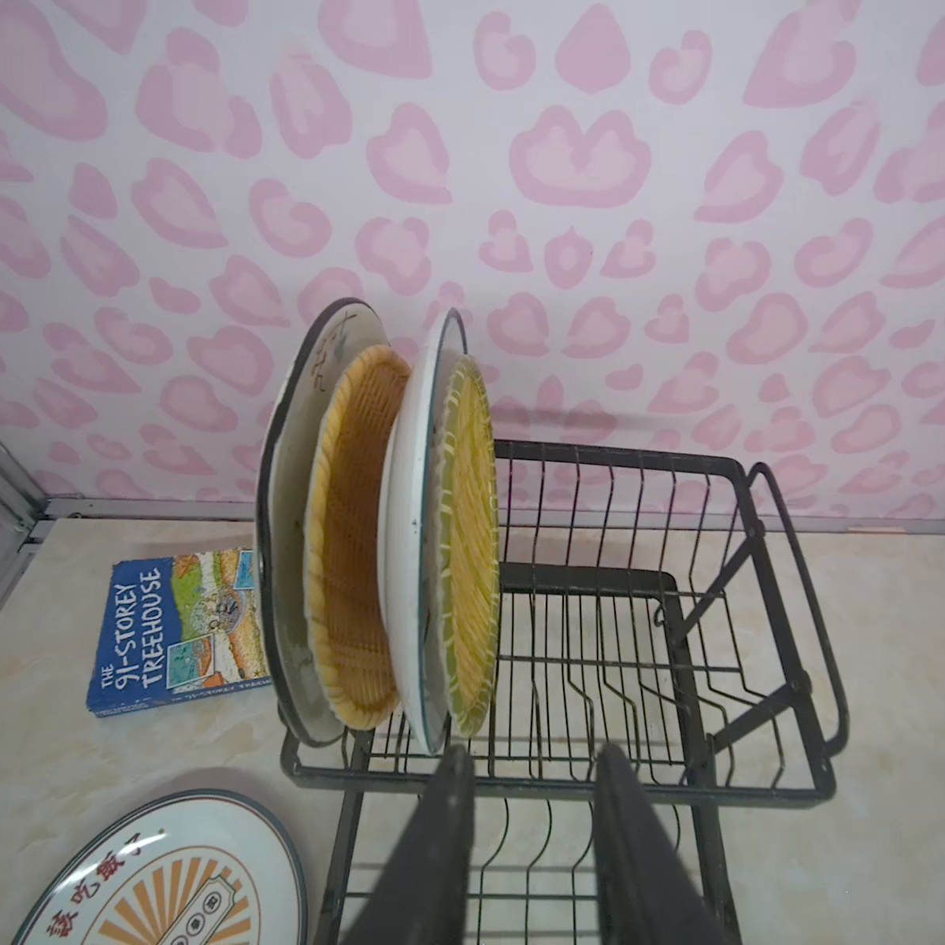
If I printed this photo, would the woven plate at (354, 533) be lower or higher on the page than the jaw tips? The woven plate at (354, 533) is higher in the photo.
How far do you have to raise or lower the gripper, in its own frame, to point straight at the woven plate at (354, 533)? Shift 3.5 cm down.
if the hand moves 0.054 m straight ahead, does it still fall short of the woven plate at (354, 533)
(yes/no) yes
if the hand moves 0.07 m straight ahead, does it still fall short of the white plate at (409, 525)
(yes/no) yes
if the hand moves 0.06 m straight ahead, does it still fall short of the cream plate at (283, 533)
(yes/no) yes
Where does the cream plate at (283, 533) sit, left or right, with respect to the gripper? Should be left.
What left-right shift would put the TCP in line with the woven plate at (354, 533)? Close to 7.2 cm to the left.
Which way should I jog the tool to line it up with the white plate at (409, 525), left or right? For the white plate at (409, 525), it's left.
